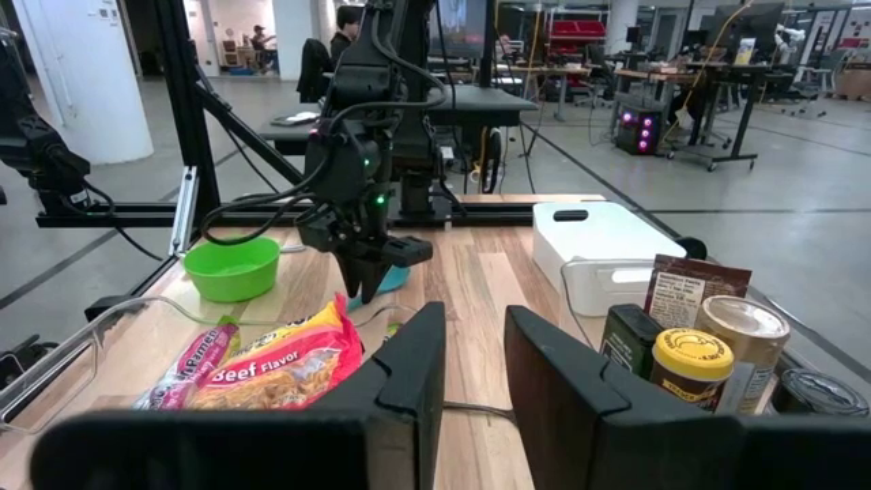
(1) Would 'it's to the left of the ramen packet at (279, 373)' be a correct hint for locating the yellow-lidded jar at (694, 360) in this photo?
[A] no [B] yes
Solution: [A] no
(2) Swinging the camera to the right, is the yellow-lidded jar lost from view earlier or later than the middle of the current shot?
[A] earlier [B] later
Solution: [B] later
(3) Which sideways error, right or left from the camera's view, does the gripper have when the ramen packet at (279, 373) is the reference?
[A] right [B] left
Solution: [A] right
